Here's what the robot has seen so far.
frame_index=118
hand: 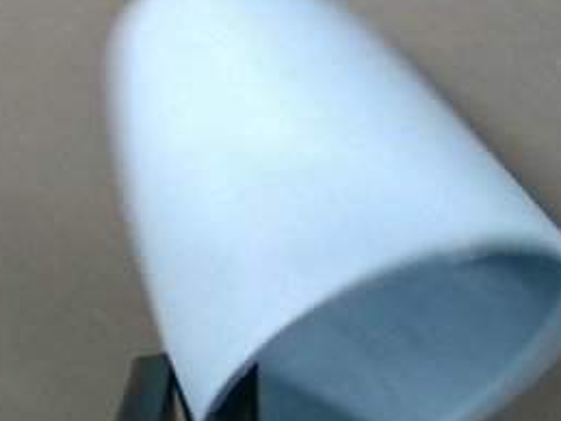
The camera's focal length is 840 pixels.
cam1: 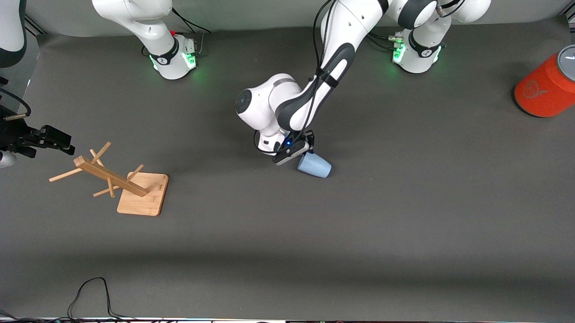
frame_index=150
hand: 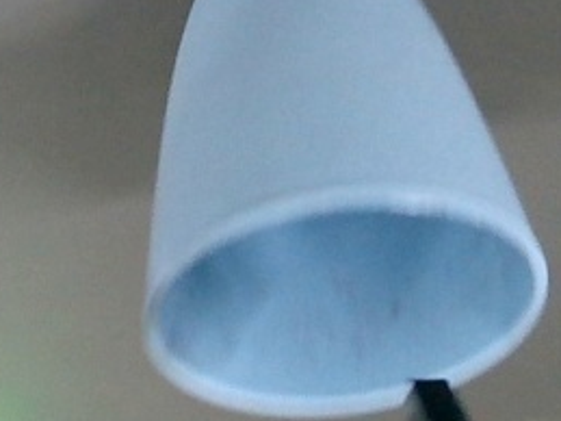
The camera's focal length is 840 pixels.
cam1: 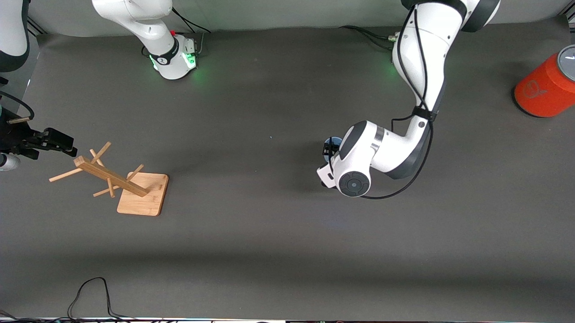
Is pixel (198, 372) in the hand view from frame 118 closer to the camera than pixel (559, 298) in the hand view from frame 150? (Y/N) Y.
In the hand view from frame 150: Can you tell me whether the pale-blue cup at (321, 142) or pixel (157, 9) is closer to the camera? The pale-blue cup at (321, 142).
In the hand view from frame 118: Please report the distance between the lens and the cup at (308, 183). 0.155 metres.
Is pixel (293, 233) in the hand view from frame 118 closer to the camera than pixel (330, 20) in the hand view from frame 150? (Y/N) Y.
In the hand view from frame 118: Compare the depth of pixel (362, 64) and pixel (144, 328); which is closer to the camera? Pixel (362, 64).
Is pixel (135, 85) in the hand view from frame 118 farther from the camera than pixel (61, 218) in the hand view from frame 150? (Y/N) N.
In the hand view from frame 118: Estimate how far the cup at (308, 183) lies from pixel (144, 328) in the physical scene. 0.116 metres.
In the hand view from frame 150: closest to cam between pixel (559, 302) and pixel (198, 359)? Pixel (198, 359).
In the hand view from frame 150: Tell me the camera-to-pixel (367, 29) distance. 0.176 metres.
